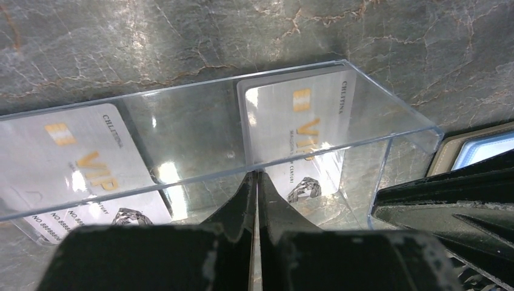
Please say if the whitish credit card at column 72, row 160 is on the left or right of the tool. -> left
